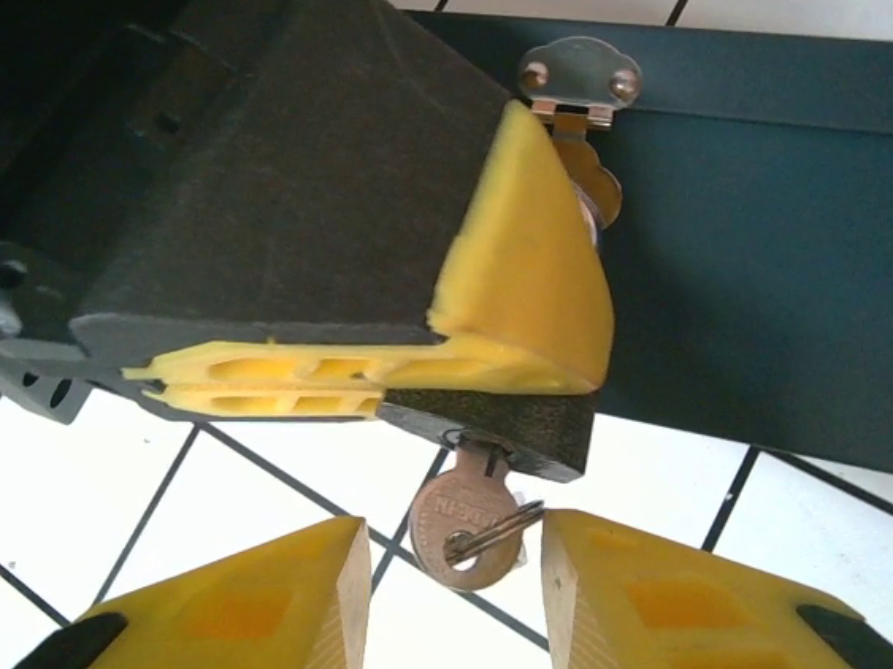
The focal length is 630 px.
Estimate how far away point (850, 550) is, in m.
0.212
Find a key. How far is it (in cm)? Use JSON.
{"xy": [468, 498], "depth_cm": 8.9}
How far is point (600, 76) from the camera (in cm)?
11.8
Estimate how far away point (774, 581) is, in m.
0.067
